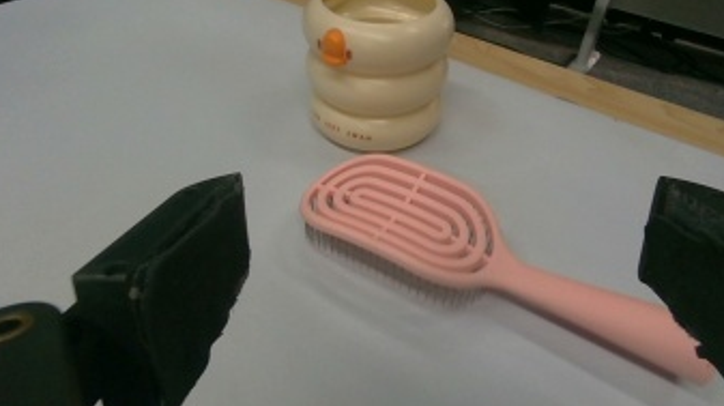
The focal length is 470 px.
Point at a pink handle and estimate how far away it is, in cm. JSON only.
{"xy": [626, 321], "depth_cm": 21.9}
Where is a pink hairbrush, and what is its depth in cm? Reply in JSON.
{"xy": [385, 207], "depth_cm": 26.2}
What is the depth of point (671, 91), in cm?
164.3
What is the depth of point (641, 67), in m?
1.764
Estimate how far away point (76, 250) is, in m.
0.266
